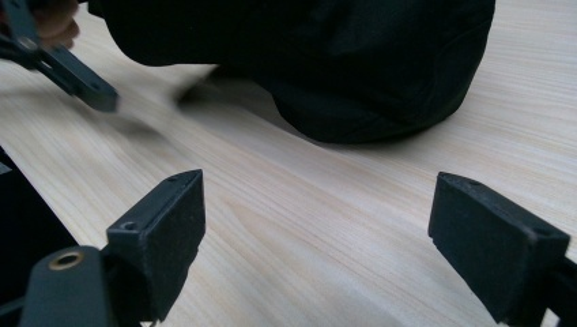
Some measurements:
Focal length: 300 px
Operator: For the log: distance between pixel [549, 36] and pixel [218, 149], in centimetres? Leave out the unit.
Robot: 32.9
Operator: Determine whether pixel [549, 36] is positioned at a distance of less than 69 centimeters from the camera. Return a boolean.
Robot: true
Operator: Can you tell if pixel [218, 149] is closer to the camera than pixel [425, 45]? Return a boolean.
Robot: false
